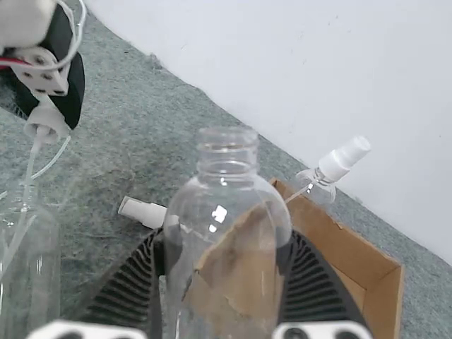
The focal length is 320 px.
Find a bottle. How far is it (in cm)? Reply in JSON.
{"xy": [228, 226], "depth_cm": 11.0}
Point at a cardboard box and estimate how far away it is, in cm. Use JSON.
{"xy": [369, 273], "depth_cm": 32.7}
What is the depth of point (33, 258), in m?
0.24
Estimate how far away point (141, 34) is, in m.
0.55
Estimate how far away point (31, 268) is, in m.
0.24
